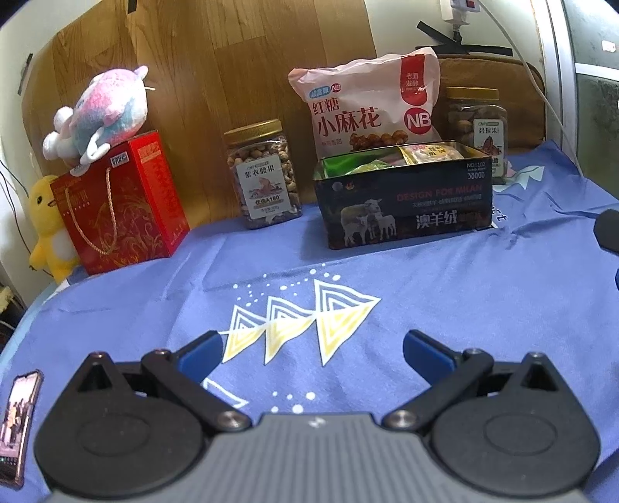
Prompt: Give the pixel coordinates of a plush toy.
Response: [104, 108]

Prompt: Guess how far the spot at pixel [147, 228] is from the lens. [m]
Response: 0.386 m.

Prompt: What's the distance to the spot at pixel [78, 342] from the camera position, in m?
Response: 0.253 m.

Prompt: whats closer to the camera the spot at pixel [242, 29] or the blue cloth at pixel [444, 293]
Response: The blue cloth at pixel [444, 293].

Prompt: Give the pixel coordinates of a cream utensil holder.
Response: Not in view.

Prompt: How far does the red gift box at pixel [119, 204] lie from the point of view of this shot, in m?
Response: 0.358 m.

